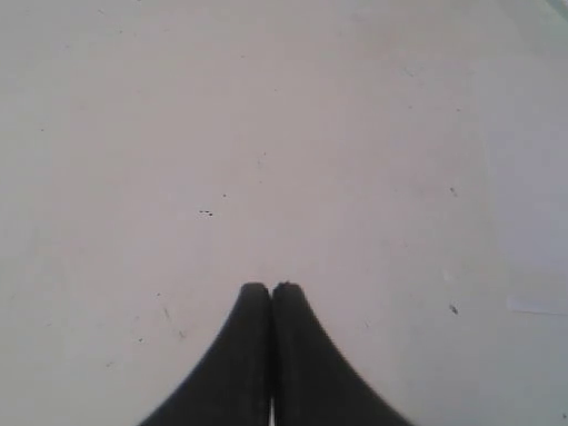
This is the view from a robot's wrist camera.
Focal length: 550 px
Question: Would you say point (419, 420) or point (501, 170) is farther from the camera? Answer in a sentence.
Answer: Point (501, 170) sits farther back.

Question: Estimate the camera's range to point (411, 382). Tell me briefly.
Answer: Somewhere near 0.245 m.

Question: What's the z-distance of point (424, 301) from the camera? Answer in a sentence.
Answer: It's roughly 0.269 m from the lens.

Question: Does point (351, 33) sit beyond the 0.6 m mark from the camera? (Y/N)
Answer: N

